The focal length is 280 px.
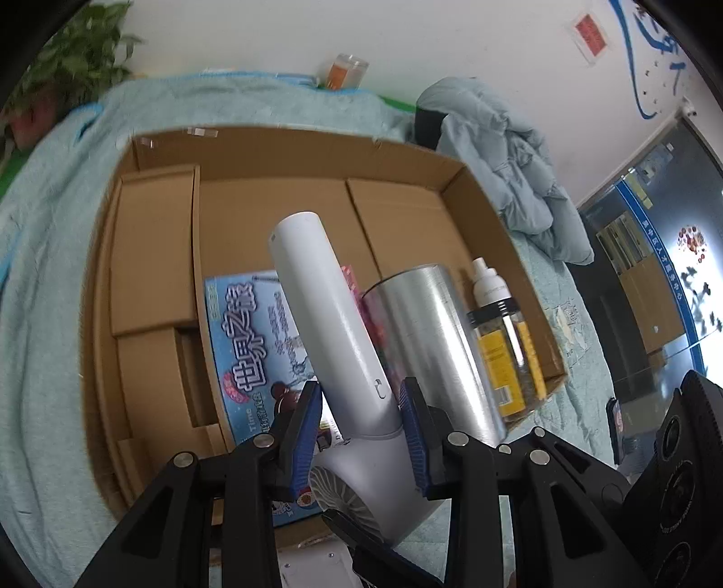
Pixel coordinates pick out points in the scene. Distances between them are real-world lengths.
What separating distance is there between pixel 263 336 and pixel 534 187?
1.833 ft

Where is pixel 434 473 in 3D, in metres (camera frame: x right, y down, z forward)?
(0.020, 0.045, 0.067)

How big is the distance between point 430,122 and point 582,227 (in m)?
0.399

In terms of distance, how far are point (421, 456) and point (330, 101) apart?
2.165 feet

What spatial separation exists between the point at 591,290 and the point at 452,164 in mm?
2431

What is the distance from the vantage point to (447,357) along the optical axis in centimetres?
19.8

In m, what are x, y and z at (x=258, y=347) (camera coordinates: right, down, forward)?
(-0.074, 0.024, 0.190)

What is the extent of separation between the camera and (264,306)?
203 mm

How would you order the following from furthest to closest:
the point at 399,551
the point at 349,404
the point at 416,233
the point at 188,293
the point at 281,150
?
1. the point at 416,233
2. the point at 281,150
3. the point at 399,551
4. the point at 188,293
5. the point at 349,404

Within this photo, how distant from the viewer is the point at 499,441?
18.2 centimetres

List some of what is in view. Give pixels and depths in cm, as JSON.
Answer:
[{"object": "white hair dryer", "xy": [326, 316], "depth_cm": 11.4}]

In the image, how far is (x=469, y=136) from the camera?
0.392 metres

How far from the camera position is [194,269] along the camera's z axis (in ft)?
0.552

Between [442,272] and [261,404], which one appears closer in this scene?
[261,404]

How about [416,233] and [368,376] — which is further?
[416,233]

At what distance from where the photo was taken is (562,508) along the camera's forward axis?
4.7 centimetres

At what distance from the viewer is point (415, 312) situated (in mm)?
209

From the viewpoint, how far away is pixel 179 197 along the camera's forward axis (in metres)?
0.179
